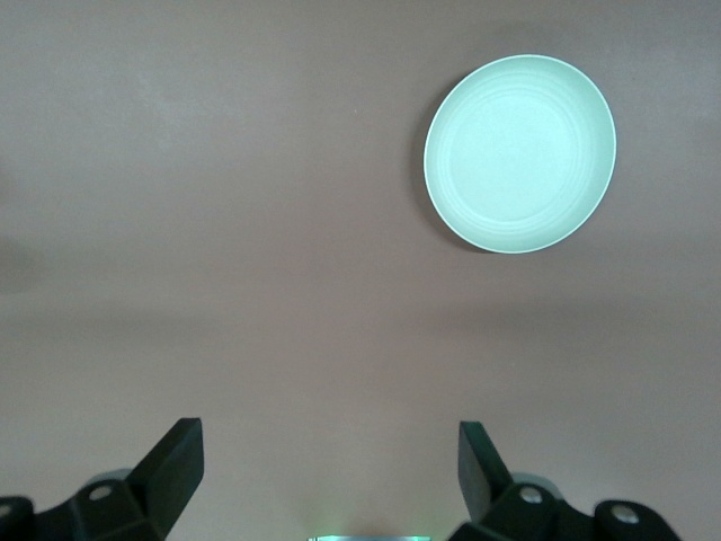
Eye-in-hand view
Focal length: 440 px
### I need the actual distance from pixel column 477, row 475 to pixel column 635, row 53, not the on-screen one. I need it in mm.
558

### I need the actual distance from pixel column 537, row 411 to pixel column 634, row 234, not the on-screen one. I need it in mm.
273

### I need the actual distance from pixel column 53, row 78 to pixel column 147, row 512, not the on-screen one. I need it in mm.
573

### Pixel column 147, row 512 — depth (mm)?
112

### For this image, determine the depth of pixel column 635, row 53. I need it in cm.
49.5

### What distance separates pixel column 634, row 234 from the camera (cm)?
55.0

